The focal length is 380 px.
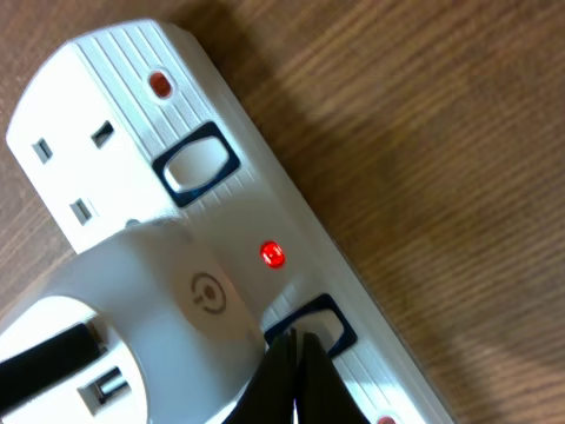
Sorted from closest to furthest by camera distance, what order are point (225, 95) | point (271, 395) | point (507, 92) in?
point (271, 395) < point (507, 92) < point (225, 95)

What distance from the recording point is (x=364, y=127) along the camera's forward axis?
10.5 centimetres

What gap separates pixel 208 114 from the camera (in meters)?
0.103

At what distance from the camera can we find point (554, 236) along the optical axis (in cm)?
9.1

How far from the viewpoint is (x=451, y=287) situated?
10.4cm

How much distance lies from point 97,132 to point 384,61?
8.2 centimetres

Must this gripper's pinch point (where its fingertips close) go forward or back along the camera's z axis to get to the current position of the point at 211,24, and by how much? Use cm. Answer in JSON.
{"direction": "forward", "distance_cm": 2.2}

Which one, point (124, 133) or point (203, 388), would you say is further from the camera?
point (124, 133)

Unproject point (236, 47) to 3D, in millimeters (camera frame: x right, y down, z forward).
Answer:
(-14, -50, 115)

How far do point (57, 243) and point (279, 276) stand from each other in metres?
0.113

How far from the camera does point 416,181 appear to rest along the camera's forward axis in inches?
4.04

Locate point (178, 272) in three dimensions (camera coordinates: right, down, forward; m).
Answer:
(-0.021, 0.012, 0.077)

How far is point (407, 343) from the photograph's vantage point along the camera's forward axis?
112 mm

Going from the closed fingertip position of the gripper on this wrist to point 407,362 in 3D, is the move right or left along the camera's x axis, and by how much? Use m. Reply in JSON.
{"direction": "right", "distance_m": 0.032}

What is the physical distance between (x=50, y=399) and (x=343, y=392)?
0.064m

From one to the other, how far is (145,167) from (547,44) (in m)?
0.104

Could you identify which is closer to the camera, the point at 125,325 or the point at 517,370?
the point at 125,325

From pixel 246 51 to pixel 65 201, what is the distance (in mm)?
72

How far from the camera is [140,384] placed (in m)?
0.072

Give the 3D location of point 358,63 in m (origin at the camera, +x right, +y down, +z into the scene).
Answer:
(0.021, -0.040, 0.103)

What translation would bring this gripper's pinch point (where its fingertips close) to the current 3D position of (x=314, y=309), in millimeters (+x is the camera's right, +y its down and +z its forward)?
(5, -9, 4)

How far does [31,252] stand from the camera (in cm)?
17.0

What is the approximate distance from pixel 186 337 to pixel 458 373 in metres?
0.081

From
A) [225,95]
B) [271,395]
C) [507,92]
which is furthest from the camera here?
[225,95]

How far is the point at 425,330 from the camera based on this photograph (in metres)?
0.109

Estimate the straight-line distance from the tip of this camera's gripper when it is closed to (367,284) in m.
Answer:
0.031
